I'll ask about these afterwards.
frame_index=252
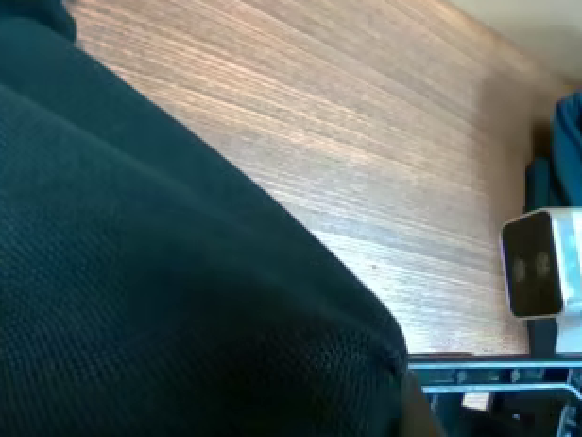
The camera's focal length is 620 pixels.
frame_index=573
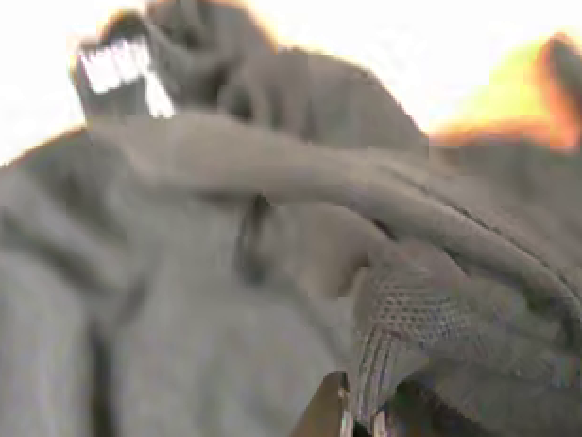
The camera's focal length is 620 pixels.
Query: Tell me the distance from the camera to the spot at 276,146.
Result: It's 26.3 cm away.
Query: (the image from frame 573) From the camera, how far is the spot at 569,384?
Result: I'd say 26.7 cm.
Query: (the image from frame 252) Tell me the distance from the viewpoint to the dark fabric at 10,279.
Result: I'd say 12.2 cm.
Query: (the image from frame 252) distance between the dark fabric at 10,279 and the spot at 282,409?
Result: 6.0 cm or so.
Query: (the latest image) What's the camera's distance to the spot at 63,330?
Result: 27.7 cm, roughly.
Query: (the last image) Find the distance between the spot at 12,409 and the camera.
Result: It's 26.7 cm away.
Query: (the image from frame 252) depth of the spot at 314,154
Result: Roughly 40.5 cm.
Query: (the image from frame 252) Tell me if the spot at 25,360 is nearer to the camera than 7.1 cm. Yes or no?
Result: No
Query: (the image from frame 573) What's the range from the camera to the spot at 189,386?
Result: Around 28.0 cm.
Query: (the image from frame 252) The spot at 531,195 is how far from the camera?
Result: Estimated at 55.5 cm.
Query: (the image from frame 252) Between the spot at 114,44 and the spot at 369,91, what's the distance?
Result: Best guess: 19.1 cm.
